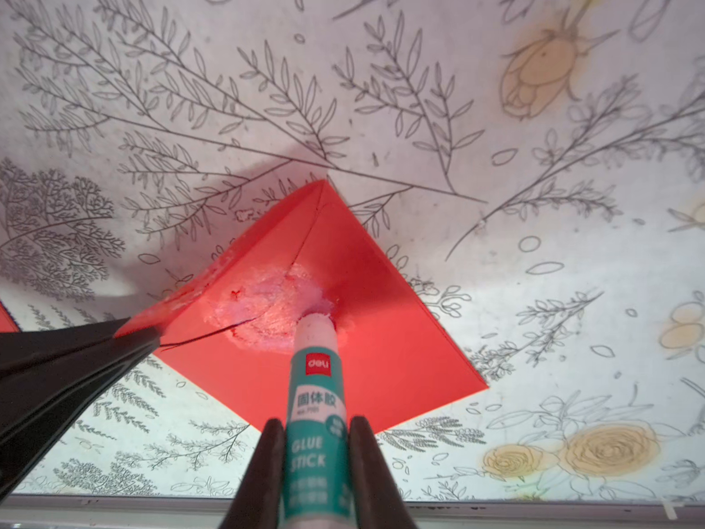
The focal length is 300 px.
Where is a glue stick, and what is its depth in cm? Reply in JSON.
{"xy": [318, 496], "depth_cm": 6.4}
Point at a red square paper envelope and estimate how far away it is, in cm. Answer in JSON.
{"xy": [306, 254], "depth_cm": 11.5}
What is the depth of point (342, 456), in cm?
7.4
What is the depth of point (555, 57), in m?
0.085
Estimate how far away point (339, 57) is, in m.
0.086
